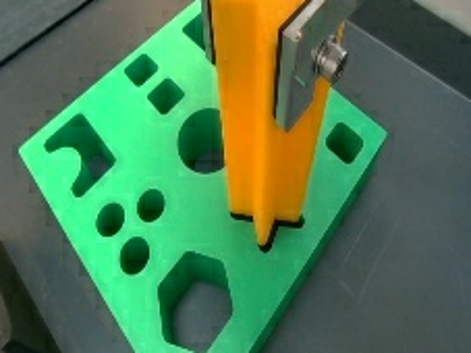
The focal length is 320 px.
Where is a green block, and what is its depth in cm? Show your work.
Pixel: (115, 169)
Edge pixels: (54, 120), (300, 279)
Apparent size = √((300 - 54)² + (279 - 120)²) = 293 px
Actual size ≈ 23.6 cm
Distance = focal length · actual size / apparent size = 320 · 23.6 / 293 = 25.8 cm
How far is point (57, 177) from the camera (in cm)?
26.6
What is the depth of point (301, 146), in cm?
16.9
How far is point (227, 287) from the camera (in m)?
0.26
